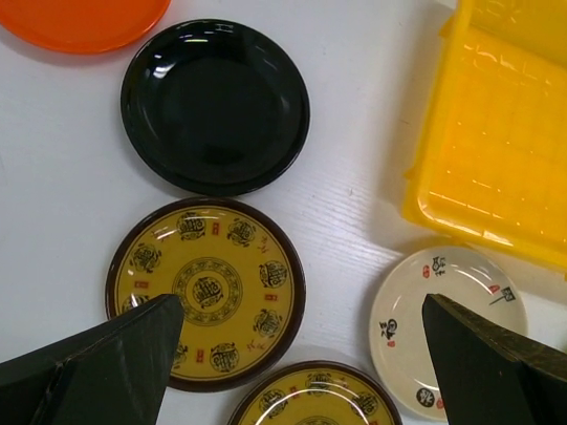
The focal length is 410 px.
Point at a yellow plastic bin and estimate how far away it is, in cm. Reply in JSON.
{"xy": [530, 170], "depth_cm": 40.2}
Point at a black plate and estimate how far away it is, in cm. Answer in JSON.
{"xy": [214, 100], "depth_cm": 34.3}
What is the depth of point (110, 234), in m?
0.322
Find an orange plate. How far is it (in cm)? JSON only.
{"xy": [79, 26], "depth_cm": 32.7}
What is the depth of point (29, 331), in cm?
30.5
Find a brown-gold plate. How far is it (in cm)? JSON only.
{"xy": [216, 252], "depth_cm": 33.4}
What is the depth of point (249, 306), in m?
0.335
